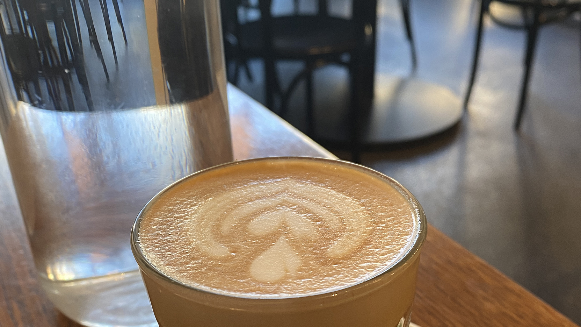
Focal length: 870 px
distance from camera to the glass rim @ (303,297)? (Unit: mm) The camera is 214 millimetres from the glass rim @ (303,297).
Estimate the physical length of the glass rim @ (303,297) from the picture. (Unit: mm) That's around 77 millimetres.
